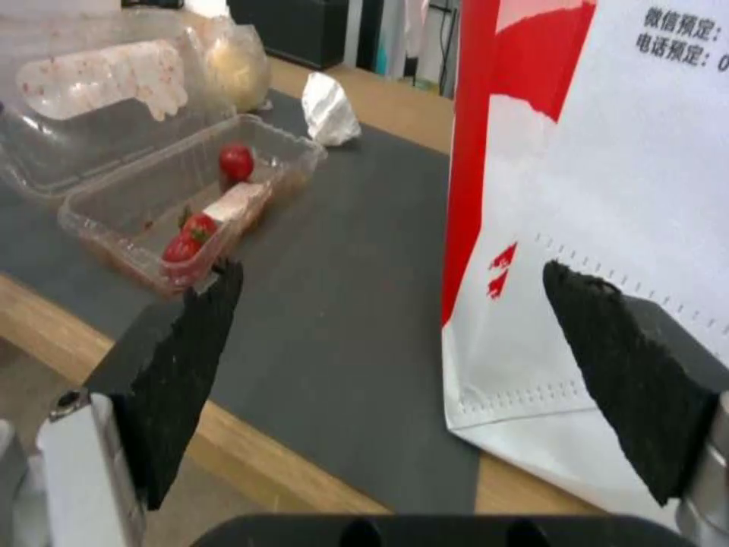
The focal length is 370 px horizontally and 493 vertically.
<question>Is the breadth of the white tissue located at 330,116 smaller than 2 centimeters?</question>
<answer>No</answer>
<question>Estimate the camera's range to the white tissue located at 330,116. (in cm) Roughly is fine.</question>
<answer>Approximately 42 centimeters</answer>
